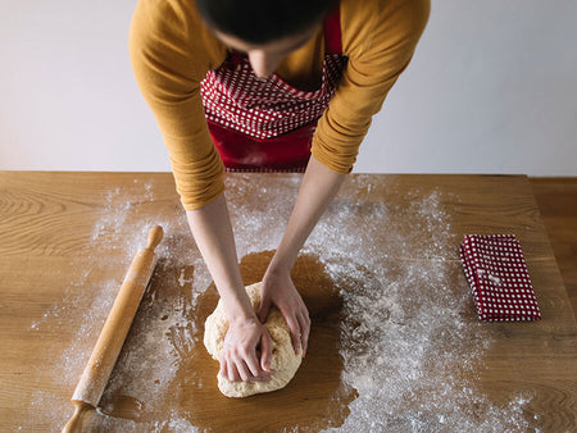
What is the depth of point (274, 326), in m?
0.97
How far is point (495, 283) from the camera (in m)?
1.10
